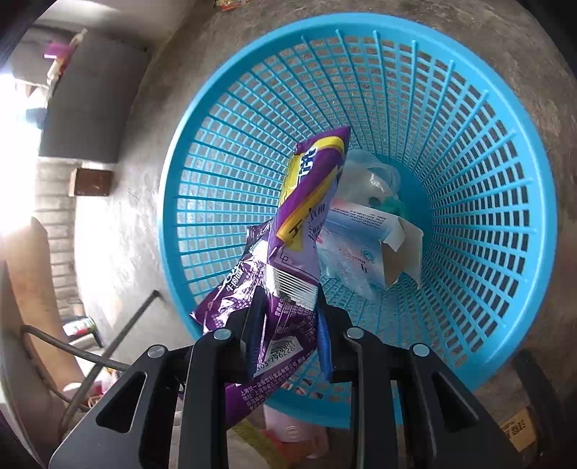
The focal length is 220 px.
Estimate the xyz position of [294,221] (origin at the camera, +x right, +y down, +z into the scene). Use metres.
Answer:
(0.004, -0.007, 0.096)

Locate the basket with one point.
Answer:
(469,108)

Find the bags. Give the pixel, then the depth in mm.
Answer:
[310, 202], 100 mm

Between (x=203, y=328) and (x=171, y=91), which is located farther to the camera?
(x=171, y=91)

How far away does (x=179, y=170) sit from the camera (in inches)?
5.86

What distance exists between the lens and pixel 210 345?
6.4cm

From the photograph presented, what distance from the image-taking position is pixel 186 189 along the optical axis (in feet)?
0.517

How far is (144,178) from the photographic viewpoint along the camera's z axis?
570 mm

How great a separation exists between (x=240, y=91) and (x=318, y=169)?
0.311 feet

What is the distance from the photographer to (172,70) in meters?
0.508

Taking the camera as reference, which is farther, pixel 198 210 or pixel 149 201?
pixel 149 201

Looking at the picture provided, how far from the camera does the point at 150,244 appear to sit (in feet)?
1.849

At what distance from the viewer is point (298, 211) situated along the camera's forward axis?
97 mm

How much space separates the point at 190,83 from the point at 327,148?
0.587m

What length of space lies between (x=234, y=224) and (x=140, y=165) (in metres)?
0.625

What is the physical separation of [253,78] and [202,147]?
0.215ft

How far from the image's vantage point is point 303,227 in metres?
0.098

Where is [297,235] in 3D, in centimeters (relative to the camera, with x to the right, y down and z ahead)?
(0.5, -0.1, 9.8)

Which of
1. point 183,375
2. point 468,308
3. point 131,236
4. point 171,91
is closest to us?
point 183,375
